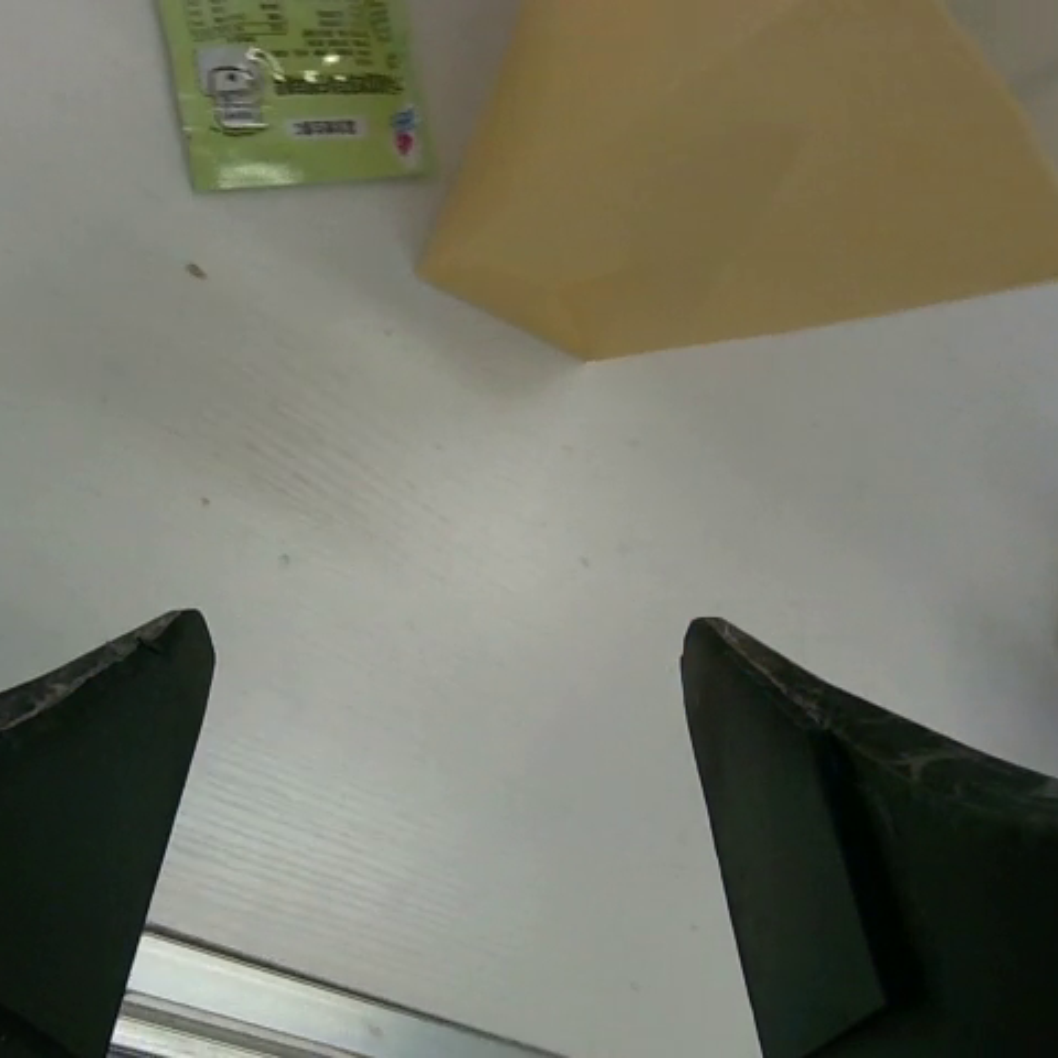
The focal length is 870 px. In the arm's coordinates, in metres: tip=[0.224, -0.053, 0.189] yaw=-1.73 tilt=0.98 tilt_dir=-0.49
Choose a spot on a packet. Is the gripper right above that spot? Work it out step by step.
Packet: pixel (296, 89)
Going straight down, the gripper lands at: (244, 593)
Gap right in the picture: about 0.014 m
Gap up in the picture: about 0.179 m
Picture right, in the arm's axes = (cos(yaw), sin(yaw)) = (cos(-1.73), sin(-1.73)) = (-0.159, -0.987)
Picture up, in the arm's axes = (-sin(yaw), cos(yaw)) = (0.987, -0.159)
Move = gap right * picture right + gap up * picture up = 0.014 * (-0.159, -0.987) + 0.179 * (0.987, -0.159) = (0.174, -0.042) m
New position = tip + move = (0.224, -0.053) + (0.174, -0.042) = (0.398, -0.095) m
Distance to move = sqrt(0.174^2 + (-0.042)^2) = 0.179 m
Lined up (within 0.02 m)? 0.179 >= 0.02, so no
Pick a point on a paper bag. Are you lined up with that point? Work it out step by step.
Paper bag: pixel (693, 170)
Going straight down, the gripper lands at: (244, 593)
Gap right in the picture: about 0.082 m
Gap up in the picture: about 0.110 m
Picture right, in the arm's axes = (cos(yaw), sin(yaw)) = (cos(-1.73), sin(-1.73)) = (-0.159, -0.987)
Picture up, in the arm's axes = (-sin(yaw), cos(yaw)) = (0.987, -0.159)
Move = gap right * picture right + gap up * picture up = 0.082 * (-0.159, -0.987) + 0.110 * (0.987, -0.159) = (0.096, -0.098) m
New position = tip + move = (0.224, -0.053) + (0.096, -0.098) = (0.320, -0.151) m
Distance to move = sqrt(0.096^2 + (-0.098)^2) = 0.137 m
Lined up (within 0.02 m)? 0.137 >= 0.02, so no
